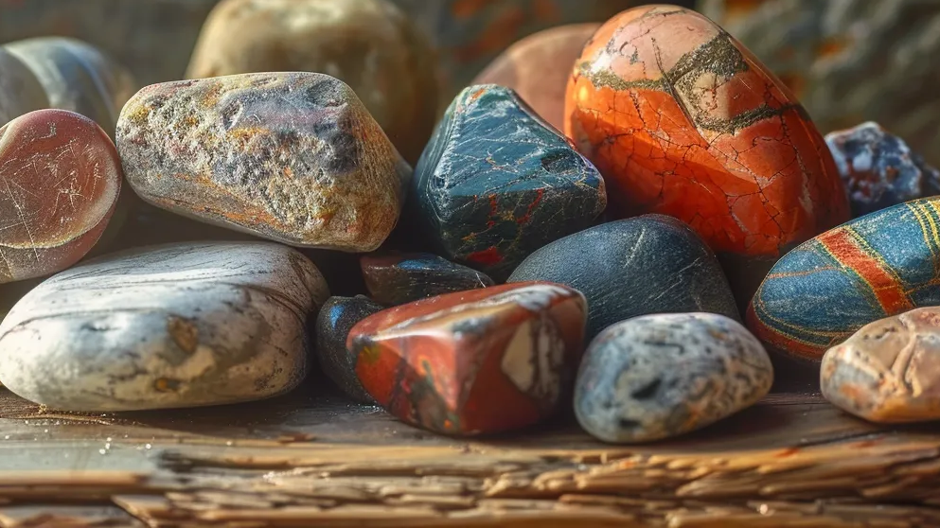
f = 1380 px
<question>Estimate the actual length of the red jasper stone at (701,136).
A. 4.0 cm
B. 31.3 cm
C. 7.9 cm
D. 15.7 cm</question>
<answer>A</answer>
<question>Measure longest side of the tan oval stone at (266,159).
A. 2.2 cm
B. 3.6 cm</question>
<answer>B</answer>
